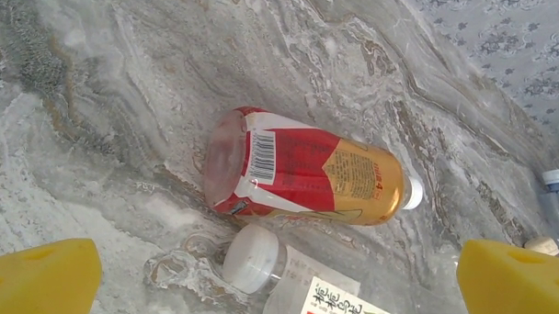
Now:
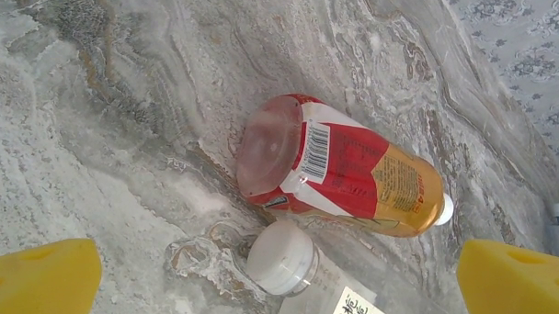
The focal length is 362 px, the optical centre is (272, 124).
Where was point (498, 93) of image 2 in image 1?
[468, 74]
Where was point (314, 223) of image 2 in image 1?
[289, 224]
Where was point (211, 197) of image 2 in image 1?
[183, 213]
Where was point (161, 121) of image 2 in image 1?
[126, 150]
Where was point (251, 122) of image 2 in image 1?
[212, 139]
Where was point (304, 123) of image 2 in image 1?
[248, 132]
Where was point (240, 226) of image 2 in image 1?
[214, 235]
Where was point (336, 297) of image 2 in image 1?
[305, 287]
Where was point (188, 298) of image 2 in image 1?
[170, 308]
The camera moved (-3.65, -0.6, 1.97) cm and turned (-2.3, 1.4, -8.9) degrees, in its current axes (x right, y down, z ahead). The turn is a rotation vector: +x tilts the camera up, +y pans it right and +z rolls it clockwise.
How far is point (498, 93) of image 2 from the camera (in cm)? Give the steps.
In image 1: (468, 74)
Lens distortion: small
With the camera's turn undone = (468, 74) rotated by (2.3, -1.4, 8.9) degrees = (464, 90)
Shift in x = 464 - 498 = -34 px
Pixels from centre = 464 - 272 = 192 px
Depth = (focal length × move right - pixels from centre × move ahead) / shift = (362 × (-3.65) - 192 × 1.97) / (-34) = (-1321.3 - 378.24) / (-34) = -1699.54 / (-34) = 50.0 cm
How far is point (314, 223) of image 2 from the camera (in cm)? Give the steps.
In image 1: (289, 224)
Lens distortion: small
With the camera's turn undone = (289, 224) rotated by (2.3, -1.4, 8.9) degrees = (266, 209)
Shift in x = 266 - 314 = -48 px
Pixels from centre = 266 - 272 = -6 px
Depth = (focal length × move right - pixels from centre × move ahead) / shift = (362 × (-3.65) - (-6) × 1.97) / (-48) = (-1321.3 - (-11.82)) / (-48) = -1309.48 / (-48) = 27.3 cm
